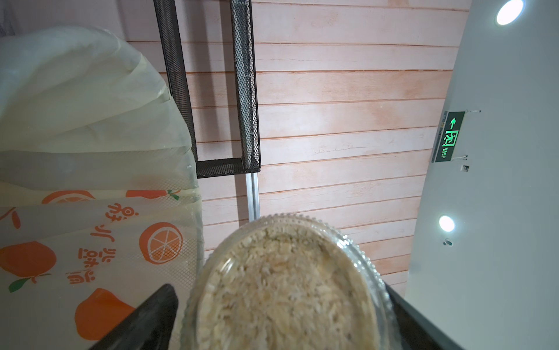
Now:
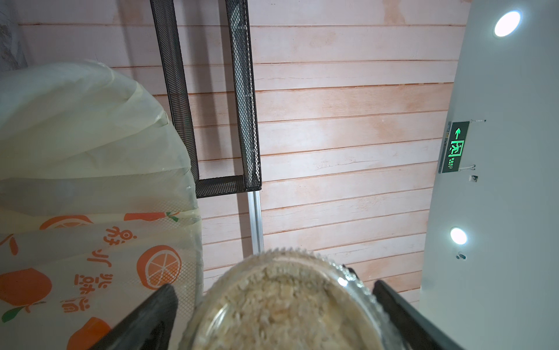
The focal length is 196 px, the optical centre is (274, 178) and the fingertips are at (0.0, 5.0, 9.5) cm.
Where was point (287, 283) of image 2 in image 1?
[285, 241]
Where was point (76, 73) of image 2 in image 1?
[86, 37]
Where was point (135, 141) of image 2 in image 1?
[137, 116]
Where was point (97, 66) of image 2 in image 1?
[103, 32]
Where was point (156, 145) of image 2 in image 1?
[158, 121]
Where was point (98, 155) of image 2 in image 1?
[99, 129]
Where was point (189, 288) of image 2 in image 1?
[190, 264]
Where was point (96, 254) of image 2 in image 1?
[99, 229]
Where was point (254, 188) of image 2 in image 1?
[252, 170]
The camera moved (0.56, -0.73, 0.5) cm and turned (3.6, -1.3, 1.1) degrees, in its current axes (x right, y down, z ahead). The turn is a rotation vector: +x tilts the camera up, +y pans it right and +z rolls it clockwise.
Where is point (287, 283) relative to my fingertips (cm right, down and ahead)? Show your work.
Same point in image 1: (285, 241)
Lens distortion: small
Without the rotation = (285, 241) rotated by (-3.6, 1.3, -1.1) degrees = (291, 255)
Shift in y = 255 - 283 = -28 px
Pixels from centre = 255 - 178 = 77 px
Depth = (focal length × move down - pixels from centre × move ahead) / shift = (196 × (-0.73) - 77 × 0.5) / (-28) = (-143.08 - 38.5) / (-28) = -181.58 / (-28) = 6.5 cm
Right of the camera ≈ 0.4 cm
Down from the camera ≈ 3.2 cm
From the fingertips = (right, down, depth) - fingertips = (0.4, 3.2, 6.5) - (0.0, 5.0, 9.5) = (0.4, -1.8, -3.0) cm
Would the fingertips close on that exact spot? no
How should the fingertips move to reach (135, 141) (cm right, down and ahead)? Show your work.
Same point in image 1: (137, 116)
Lens distortion: small
Without the rotation = (137, 116) rotated by (-3.6, 1.3, -1.1) degrees = (145, 133)
Shift in x = 145 - 135 = 10 px
Pixels from centre = 145 - 274 = -129 px
Depth = (focal length × move right - pixels from centre × move ahead) / shift = (196 × 0.56 - (-129) × 0.5) / 10 = (109.76 - (-64.5)) / 10 = 174.26 / 10 = 17.4 cm
Right of the camera = (x - centre x) × depth / focal length = (135 - 274) × 17.4 / 196 = -12.3 cm
Down from the camera = (y - centre y) × depth / focal length = (141 - 178) × 17.4 / 196 = -3.3 cm
From the fingertips = (right, down, depth) - fingertips = (-12.3, -3.3, 17.4) - (0.0, 5.0, 9.5) = (-12.3, -8.3, 7.9) cm
Would the fingertips close on that exact spot? no
